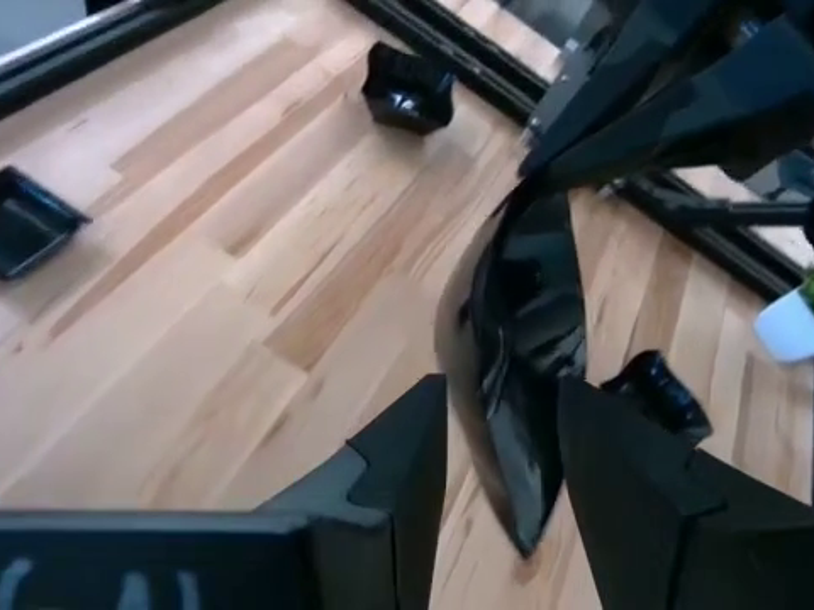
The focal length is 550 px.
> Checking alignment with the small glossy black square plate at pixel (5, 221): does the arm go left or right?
left
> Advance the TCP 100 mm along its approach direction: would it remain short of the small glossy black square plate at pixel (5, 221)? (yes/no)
yes
